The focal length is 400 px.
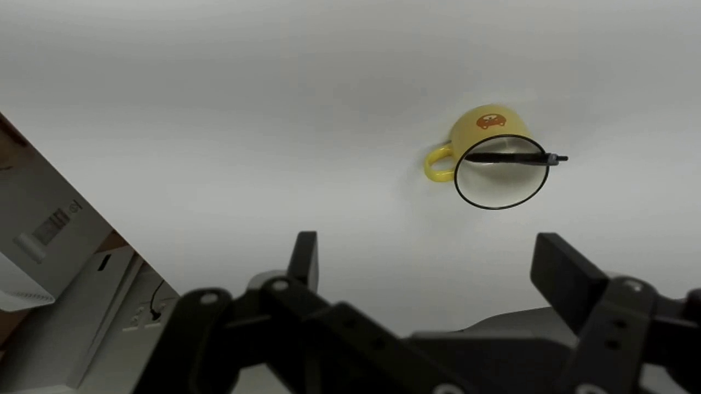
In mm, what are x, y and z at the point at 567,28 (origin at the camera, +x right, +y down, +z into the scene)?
(219, -175, 410)

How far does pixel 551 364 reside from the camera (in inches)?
3.42

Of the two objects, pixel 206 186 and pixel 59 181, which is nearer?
pixel 206 186

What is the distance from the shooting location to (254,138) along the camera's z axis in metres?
0.52

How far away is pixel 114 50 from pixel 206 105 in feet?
0.37

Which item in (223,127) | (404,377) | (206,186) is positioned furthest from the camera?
(206,186)

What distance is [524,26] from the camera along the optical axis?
1.354 ft

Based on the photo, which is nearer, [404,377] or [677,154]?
[404,377]

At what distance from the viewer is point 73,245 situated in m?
1.36

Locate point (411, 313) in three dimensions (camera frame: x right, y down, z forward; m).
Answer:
(0.107, 0.210, 0.734)

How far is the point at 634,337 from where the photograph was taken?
87 mm

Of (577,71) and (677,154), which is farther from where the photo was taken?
(677,154)

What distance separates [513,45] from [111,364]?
1668mm

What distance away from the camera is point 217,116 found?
0.51 metres

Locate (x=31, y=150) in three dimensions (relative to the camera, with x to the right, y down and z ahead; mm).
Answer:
(-1036, -156, 1298)

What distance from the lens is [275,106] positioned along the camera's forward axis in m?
0.49

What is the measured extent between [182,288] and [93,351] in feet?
3.62

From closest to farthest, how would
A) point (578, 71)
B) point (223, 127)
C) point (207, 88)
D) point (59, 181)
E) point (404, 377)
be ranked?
point (404, 377) < point (578, 71) < point (207, 88) < point (223, 127) < point (59, 181)

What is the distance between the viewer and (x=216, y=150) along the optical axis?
53.8cm

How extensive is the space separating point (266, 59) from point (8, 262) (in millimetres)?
1198

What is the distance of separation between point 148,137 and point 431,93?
1.221ft

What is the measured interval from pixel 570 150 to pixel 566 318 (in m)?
0.42

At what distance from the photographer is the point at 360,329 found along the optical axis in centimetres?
9.0
